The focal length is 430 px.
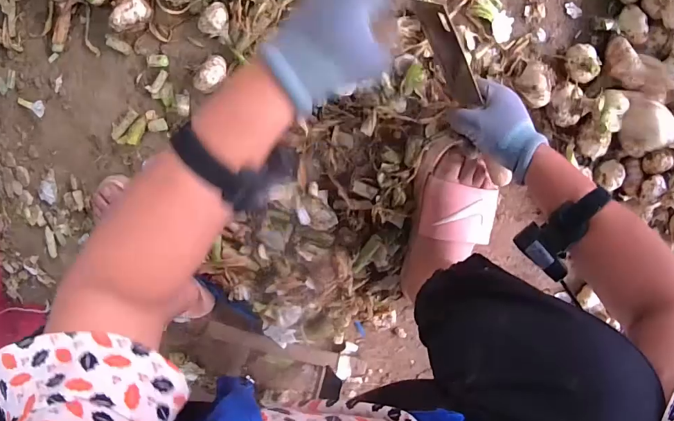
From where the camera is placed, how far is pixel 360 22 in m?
0.274

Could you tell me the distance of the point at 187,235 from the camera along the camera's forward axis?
0.951 feet

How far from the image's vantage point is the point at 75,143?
1.855 feet

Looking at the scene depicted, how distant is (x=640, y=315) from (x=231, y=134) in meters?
0.373

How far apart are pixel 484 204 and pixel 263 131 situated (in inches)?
13.21

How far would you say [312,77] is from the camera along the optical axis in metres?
0.283

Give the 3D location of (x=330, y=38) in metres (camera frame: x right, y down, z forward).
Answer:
(-0.004, -0.117, 0.274)

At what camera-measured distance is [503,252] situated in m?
0.605

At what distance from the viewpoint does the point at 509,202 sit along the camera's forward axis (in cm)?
57.1

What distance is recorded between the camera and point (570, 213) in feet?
1.195

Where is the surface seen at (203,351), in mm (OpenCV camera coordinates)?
(-252, 281, 770)

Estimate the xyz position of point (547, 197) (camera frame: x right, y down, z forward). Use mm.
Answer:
(210, -6, 390)

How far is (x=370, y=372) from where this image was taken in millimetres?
745

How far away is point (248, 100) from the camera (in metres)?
0.280
